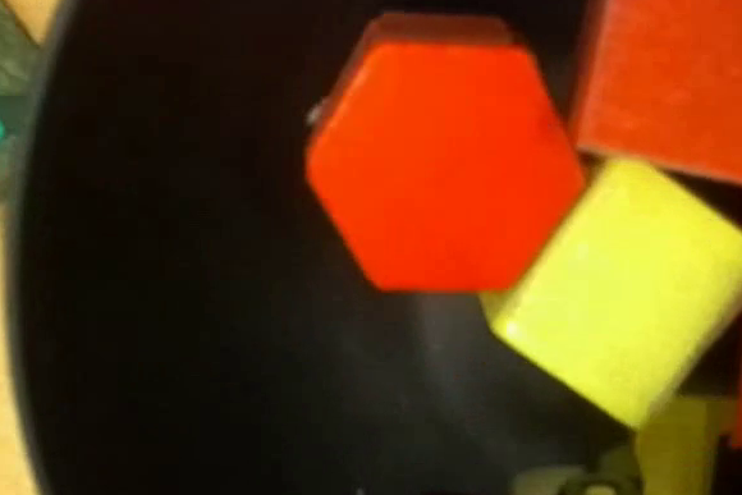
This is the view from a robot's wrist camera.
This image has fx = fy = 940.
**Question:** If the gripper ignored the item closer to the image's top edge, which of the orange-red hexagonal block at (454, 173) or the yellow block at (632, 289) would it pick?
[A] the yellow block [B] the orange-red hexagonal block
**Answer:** [A] the yellow block

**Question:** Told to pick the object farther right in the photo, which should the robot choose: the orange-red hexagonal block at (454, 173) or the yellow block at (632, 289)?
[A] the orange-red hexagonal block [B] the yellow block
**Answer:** [B] the yellow block

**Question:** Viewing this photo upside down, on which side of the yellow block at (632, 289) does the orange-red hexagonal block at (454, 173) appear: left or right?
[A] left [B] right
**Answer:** [B] right

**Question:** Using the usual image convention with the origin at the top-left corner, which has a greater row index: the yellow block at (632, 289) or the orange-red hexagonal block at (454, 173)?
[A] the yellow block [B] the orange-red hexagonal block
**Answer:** [A] the yellow block

